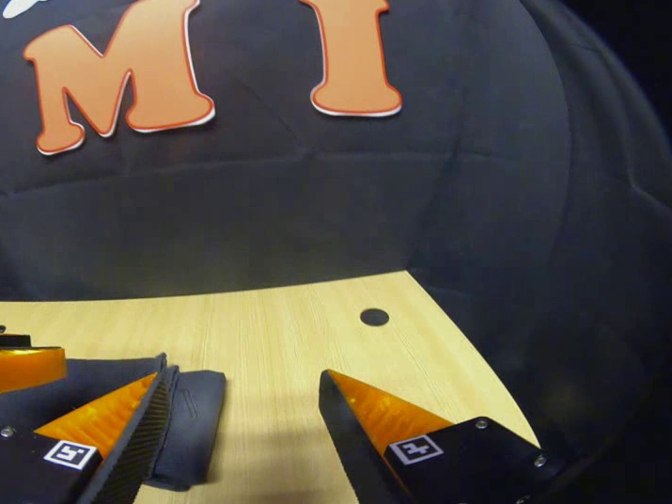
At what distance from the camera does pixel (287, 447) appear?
25.8 centimetres
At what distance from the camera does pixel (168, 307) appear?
46.7 centimetres
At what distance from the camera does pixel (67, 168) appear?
34.8 centimetres
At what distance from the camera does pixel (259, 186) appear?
49.4 centimetres
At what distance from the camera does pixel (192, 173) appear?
44.4 centimetres
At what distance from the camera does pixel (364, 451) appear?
8.8 centimetres
